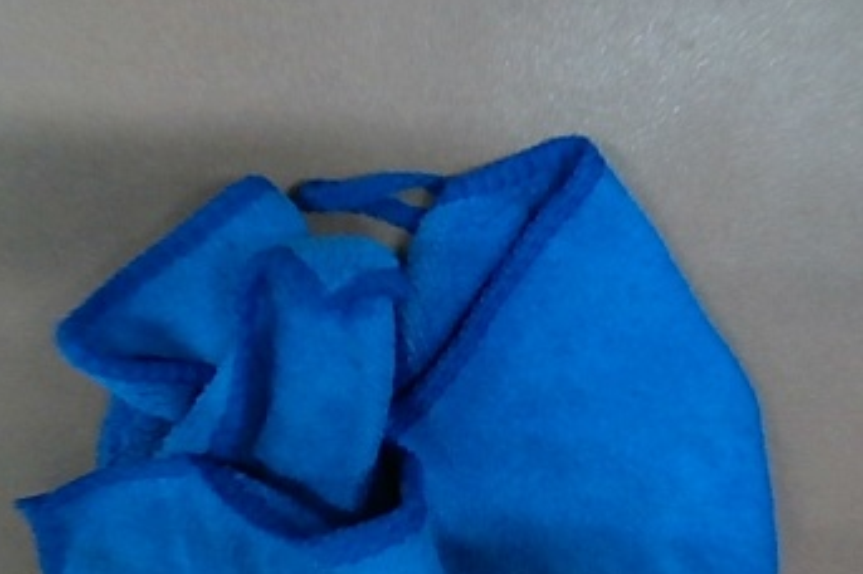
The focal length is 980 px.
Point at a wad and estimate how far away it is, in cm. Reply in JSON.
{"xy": [416, 499], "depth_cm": 17.1}
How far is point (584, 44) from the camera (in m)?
0.201
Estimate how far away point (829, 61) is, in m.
0.202
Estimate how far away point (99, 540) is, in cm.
20.1
